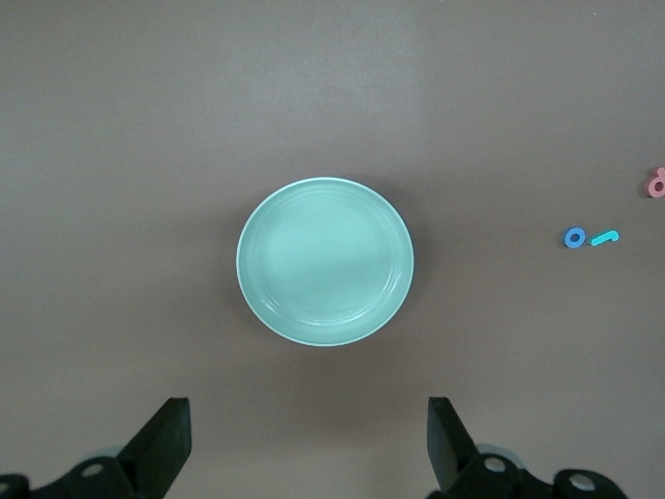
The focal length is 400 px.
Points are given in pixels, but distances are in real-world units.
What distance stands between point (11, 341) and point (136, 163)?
27.6cm

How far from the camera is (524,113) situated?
440 mm

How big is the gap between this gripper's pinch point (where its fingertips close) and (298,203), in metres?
0.31

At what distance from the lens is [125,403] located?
0.52 m

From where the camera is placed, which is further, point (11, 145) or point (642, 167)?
point (642, 167)

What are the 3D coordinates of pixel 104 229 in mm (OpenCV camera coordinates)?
(-264, -28, 456)

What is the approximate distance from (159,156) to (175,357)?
9.60 inches

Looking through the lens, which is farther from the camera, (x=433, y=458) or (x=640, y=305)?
(x=640, y=305)

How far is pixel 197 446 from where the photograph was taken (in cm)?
53.7

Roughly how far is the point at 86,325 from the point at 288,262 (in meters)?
0.26

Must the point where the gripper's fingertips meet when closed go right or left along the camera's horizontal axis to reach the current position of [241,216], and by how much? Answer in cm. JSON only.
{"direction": "left", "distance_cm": 9.7}

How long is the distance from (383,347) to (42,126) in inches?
18.08

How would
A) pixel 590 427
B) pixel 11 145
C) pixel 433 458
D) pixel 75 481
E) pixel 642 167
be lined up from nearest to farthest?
pixel 75 481
pixel 433 458
pixel 11 145
pixel 642 167
pixel 590 427

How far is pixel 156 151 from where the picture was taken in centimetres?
43.6

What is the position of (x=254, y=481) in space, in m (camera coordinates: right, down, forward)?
(-0.114, 0.317, 0.556)

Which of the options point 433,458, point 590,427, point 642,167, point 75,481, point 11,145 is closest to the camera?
point 75,481

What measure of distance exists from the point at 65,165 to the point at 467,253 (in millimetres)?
463

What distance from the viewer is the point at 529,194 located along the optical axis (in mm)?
463

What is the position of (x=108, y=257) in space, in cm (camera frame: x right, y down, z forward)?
(-26.4, 0.4, 46.5)

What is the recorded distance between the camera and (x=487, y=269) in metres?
0.49

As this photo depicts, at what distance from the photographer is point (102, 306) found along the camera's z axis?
0.48 m

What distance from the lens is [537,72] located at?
0.43m

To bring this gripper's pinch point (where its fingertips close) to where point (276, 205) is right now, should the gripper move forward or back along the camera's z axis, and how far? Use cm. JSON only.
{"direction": "forward", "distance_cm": 28.1}

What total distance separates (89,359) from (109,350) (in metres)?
0.03

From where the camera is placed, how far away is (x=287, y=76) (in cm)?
42.1

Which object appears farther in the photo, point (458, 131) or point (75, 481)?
point (458, 131)

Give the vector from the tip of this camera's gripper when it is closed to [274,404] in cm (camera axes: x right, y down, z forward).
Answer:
(-6.9, 13.5, 36.1)
